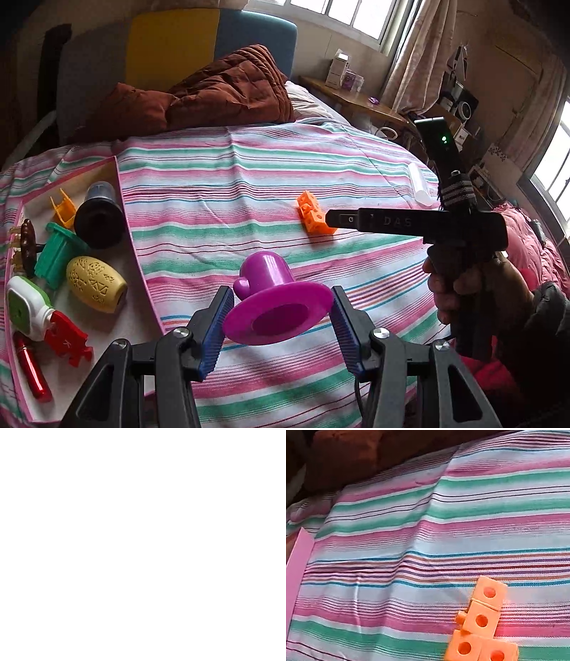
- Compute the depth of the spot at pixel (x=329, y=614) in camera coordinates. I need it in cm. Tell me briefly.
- Around 24.4 centimetres.
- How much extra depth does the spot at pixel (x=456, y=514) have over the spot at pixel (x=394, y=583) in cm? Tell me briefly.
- By about 3.4 centimetres.
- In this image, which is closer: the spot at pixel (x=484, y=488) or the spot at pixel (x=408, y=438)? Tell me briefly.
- Closer: the spot at pixel (x=484, y=488)
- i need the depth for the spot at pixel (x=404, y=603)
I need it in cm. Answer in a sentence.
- That's 20.7 centimetres.
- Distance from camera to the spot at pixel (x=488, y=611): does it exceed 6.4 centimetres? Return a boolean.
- True
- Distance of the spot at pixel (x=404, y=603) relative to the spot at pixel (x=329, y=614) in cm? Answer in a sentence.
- I get 8.9 centimetres.
